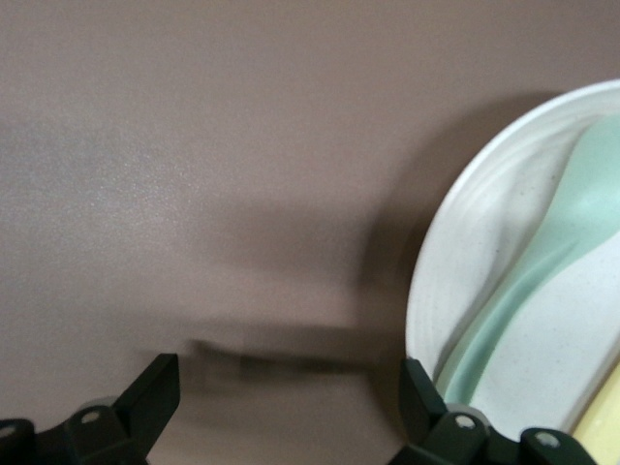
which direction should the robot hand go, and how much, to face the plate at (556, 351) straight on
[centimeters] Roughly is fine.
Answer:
12 centimetres right, 1 centimetre up
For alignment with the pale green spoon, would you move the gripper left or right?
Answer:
right
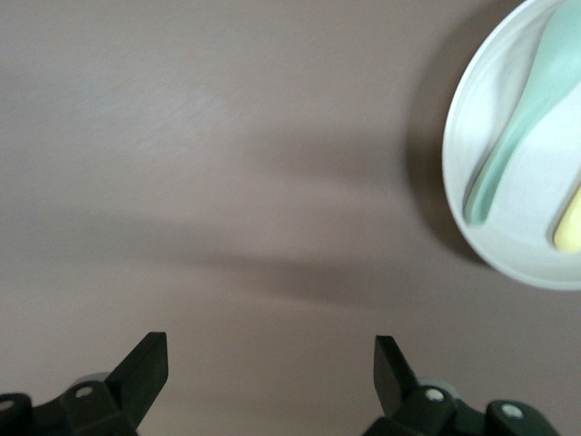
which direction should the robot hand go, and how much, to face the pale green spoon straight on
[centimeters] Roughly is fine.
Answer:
18 centimetres right, 15 centimetres up
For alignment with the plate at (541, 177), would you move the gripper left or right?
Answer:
right
